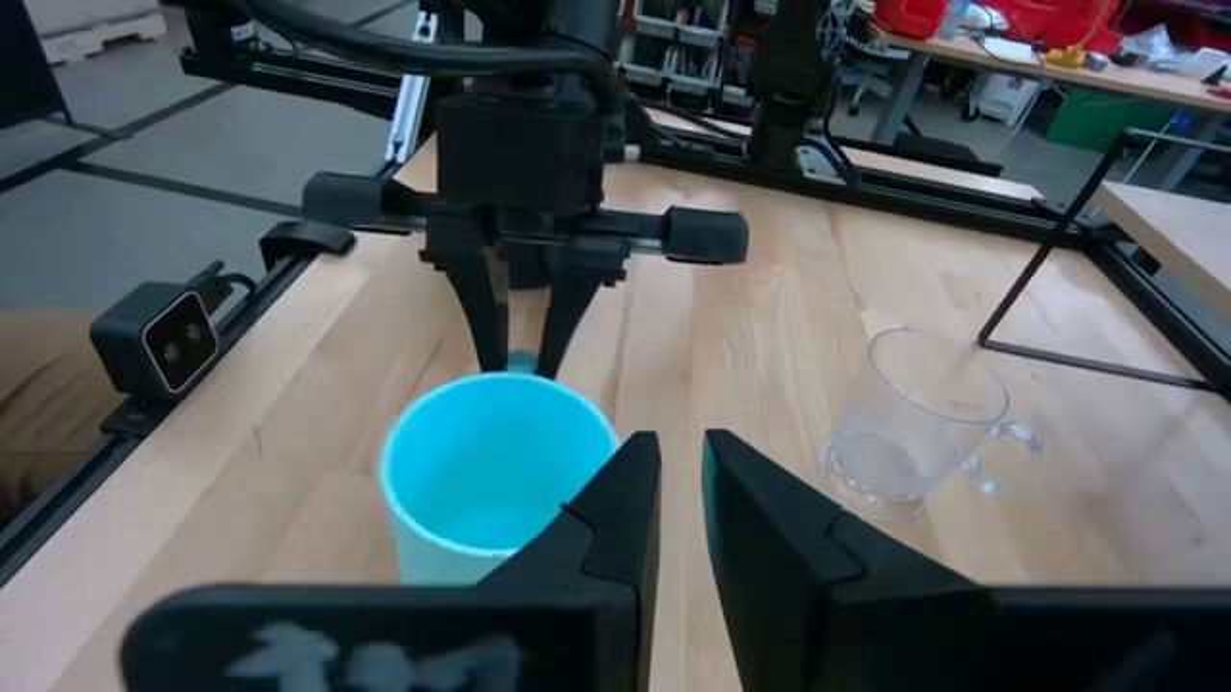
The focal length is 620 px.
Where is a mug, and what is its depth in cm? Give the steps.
Location: (926, 375)
Edge pixels: (904, 516), (973, 355)
Apparent span = sqrt((973 - 904)^2 + (516 - 355)^2) = 175 px
Physical span: about 10.1 cm
Depth = focal length * physical span / apparent span = 620 * 10.1 / 175 = 35.8 cm
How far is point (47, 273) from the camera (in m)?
1.550
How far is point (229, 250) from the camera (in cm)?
174.2
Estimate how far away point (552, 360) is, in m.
0.273
